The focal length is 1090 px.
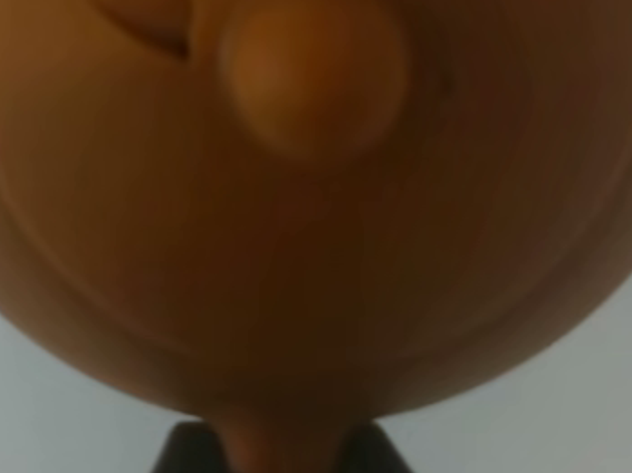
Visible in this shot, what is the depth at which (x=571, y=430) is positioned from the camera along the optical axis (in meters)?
0.273

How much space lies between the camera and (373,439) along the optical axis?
11.2cm

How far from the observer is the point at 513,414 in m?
0.274

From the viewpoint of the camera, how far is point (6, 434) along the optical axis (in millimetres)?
283

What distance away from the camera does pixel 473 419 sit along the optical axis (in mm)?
276

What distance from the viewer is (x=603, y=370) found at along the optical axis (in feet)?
0.879

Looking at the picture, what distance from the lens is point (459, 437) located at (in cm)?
27.8

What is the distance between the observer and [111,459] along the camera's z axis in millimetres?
279

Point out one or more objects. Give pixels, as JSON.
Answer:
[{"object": "teapot", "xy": [296, 66]}]
